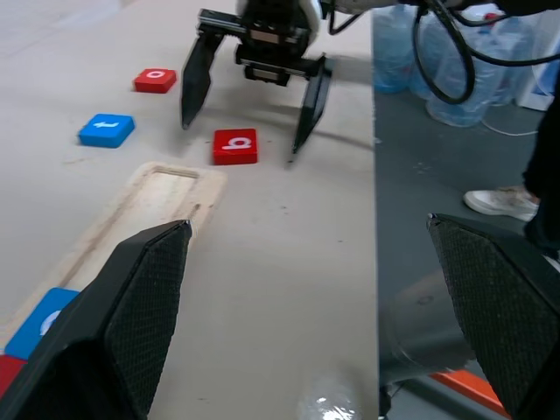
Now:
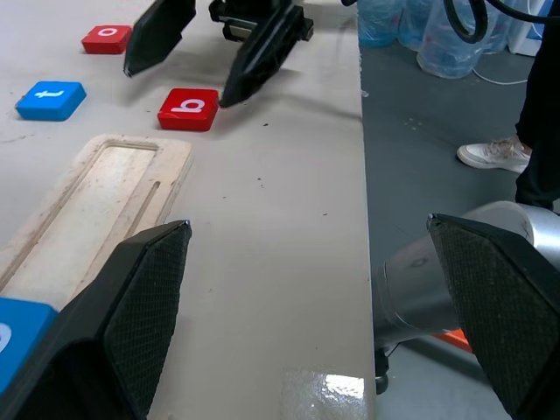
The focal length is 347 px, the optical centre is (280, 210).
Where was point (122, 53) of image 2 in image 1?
[167, 93]
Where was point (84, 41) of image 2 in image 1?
[135, 81]
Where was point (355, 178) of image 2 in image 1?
[367, 212]
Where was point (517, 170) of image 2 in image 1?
[524, 218]
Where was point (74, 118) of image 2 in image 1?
[125, 146]
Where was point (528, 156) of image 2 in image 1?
[535, 205]
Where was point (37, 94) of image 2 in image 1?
[95, 125]
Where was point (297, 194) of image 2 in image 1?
[316, 222]
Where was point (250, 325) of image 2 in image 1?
[275, 328]
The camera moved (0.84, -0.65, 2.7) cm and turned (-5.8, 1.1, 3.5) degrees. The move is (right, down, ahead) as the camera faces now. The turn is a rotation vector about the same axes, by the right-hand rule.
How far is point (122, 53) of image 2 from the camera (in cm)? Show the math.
Match in image 1: (167, 93)
Lens distortion: small
With the camera's turn undone = (167, 93) rotated by (5.8, -1.1, -3.5) degrees = (147, 59)
Parallax in x = 147 - 122 = 25 px
Pixels from centre = 147 - 280 = -133 px
Depth = (focal length * move right - pixels from centre * move ahead) / parallax = (347 * 0.84 - (-133) * 2.7) / 25 = (291.48 - (-359.1)) / 25 = 650.58 / 25 = 26.0 cm
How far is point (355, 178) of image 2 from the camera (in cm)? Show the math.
Match in image 1: (367, 212)
Lens distortion: small
With the camera's turn undone = (367, 212) rotated by (5.8, -1.1, -3.5) degrees = (359, 172)
Parallax in y = 172 - 178 = -6 px, too small to triangulate
Depth ~ 17.6 cm
